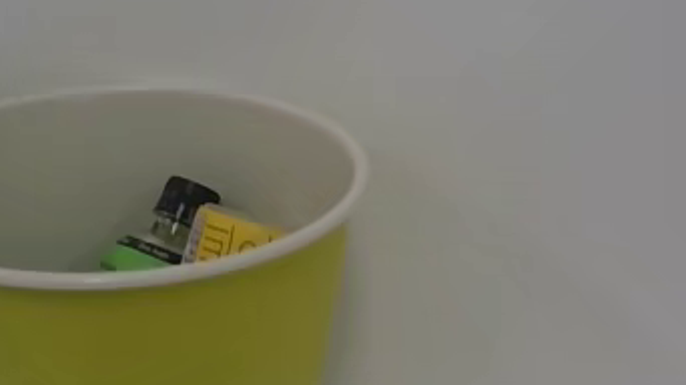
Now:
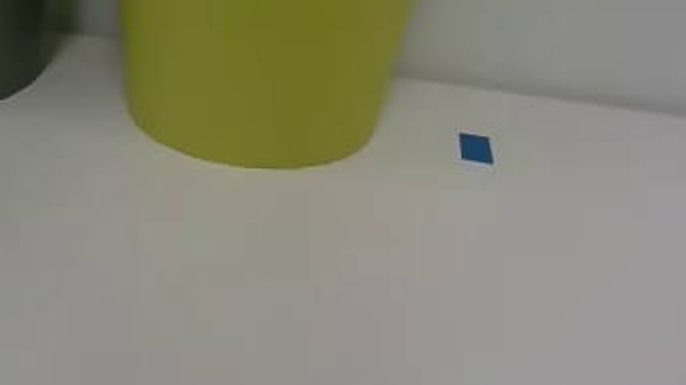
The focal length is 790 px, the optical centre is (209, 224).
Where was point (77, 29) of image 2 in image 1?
out of view
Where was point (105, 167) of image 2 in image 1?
out of view
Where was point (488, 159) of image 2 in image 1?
out of view
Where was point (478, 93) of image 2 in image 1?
out of view
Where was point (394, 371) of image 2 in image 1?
out of view
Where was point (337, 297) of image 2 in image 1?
out of view
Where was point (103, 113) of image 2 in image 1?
out of view
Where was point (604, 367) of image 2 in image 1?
out of view
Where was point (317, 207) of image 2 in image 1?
out of view
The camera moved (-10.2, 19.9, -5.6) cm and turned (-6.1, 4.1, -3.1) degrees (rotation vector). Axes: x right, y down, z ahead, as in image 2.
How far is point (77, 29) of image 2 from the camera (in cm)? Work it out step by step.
Same point in image 1: out of view, so can't triangulate
Estimated depth ≈ 59.9 cm
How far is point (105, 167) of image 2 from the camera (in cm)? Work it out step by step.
Same point in image 1: out of view, so can't triangulate
Estimated depth ≈ 42.8 cm
